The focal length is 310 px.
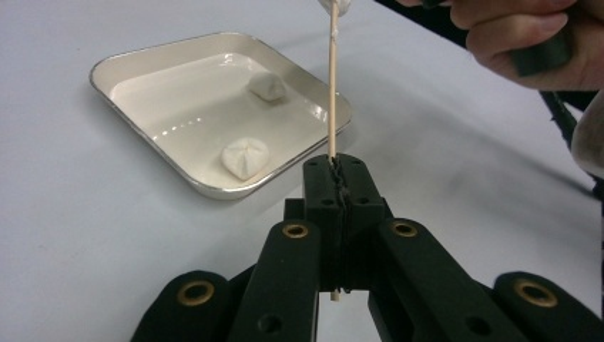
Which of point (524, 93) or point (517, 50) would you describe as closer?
point (517, 50)

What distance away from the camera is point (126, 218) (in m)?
0.165

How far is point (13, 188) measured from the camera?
16.1cm

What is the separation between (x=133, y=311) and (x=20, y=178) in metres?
0.100

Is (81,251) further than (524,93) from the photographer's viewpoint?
No

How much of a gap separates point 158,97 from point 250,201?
0.112 m

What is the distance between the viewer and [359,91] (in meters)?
0.311

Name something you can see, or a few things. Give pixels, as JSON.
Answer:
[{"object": "wooden skewer", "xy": [331, 91]}]

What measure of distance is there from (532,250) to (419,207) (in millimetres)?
89

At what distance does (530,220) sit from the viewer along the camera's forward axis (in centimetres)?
24.7

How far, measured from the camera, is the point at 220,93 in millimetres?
252

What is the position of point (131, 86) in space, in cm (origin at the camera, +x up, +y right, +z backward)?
(6.4, -12.8, -23.1)

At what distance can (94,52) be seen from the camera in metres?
0.251

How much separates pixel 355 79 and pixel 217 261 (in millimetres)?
241

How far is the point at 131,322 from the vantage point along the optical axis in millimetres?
135

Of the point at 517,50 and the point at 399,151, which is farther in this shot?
the point at 399,151

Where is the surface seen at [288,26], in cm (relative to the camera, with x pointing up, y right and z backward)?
(17.5, -1.6, -37.1)

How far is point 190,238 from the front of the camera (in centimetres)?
16.6
